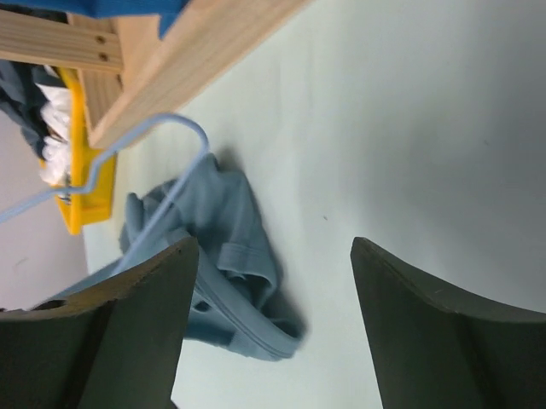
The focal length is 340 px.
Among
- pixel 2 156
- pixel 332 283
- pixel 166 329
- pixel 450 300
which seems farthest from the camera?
pixel 2 156

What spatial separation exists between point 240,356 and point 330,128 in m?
0.227

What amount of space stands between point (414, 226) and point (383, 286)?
0.245ft

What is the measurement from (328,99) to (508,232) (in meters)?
0.119

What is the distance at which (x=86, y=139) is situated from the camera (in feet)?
1.461

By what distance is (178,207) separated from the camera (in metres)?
0.289

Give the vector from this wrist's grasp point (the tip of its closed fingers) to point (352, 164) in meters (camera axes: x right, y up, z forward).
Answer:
(0.046, 0.042, 0.047)

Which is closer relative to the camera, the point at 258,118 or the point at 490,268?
the point at 490,268

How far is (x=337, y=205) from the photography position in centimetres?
20.8

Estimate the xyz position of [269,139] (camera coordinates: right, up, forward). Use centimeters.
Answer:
(-0.6, 5.0, 24.7)

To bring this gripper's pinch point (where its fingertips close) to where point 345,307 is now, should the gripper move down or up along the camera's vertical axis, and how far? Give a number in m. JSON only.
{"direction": "down", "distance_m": 0.047}

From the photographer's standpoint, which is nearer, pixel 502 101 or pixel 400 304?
pixel 400 304

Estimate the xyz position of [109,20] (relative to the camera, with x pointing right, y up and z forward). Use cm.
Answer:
(-21.6, 24.1, 42.5)

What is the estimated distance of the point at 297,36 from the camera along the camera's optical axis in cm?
21.6

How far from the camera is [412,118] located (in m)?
0.166

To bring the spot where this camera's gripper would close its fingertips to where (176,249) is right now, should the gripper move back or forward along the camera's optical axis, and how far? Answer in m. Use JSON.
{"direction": "back", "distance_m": 0.024}

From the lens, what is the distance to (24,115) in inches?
20.36

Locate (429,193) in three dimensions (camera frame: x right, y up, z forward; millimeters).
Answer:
(76, 6, 164)

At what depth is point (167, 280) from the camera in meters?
0.110

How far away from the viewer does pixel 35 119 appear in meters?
0.535

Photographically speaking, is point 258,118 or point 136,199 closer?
point 258,118

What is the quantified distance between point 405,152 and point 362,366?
134 mm

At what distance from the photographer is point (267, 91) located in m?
0.243

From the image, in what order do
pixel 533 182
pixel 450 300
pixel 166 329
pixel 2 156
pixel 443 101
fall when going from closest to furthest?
pixel 450 300
pixel 166 329
pixel 533 182
pixel 443 101
pixel 2 156

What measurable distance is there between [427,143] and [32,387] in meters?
0.168

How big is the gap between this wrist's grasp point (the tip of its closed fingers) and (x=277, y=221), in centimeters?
10.2

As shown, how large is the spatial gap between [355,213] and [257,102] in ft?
0.381
